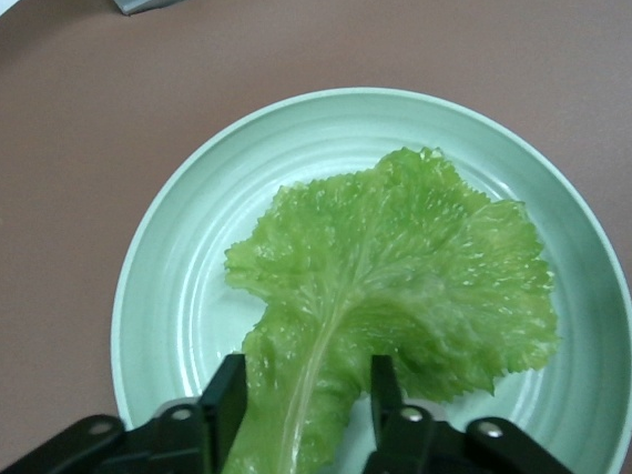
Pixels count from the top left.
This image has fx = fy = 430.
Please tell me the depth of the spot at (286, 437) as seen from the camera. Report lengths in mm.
146
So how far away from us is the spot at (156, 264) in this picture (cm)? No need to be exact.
18
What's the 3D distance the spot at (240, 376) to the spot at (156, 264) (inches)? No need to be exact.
2
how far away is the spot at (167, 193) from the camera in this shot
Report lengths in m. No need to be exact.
0.18
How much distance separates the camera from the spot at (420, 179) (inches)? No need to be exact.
7
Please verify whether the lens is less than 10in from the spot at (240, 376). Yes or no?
yes
